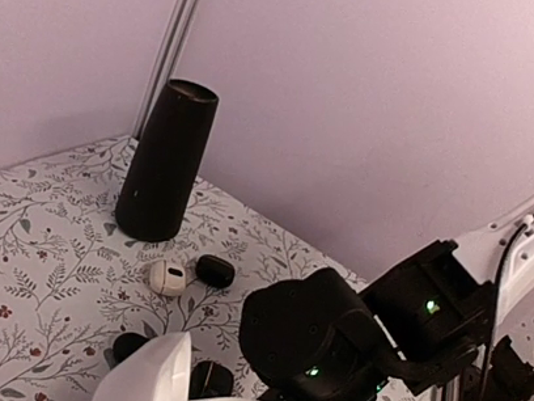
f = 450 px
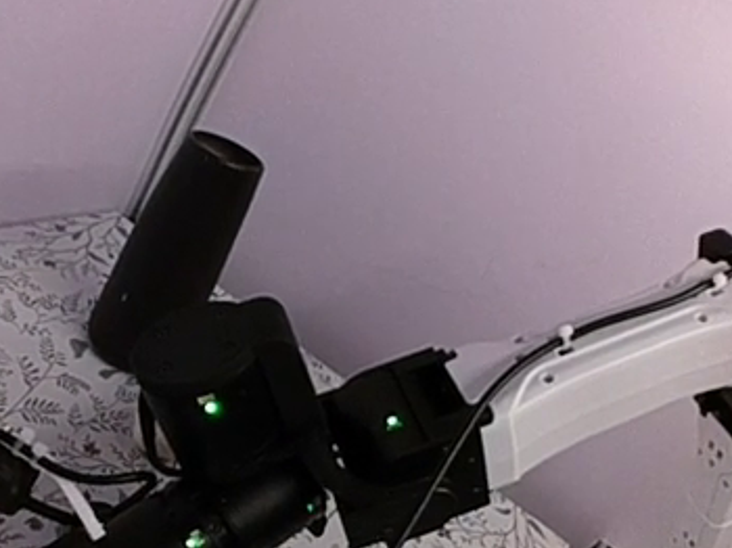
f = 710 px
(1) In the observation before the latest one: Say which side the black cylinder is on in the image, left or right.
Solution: left
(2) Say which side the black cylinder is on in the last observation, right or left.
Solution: left
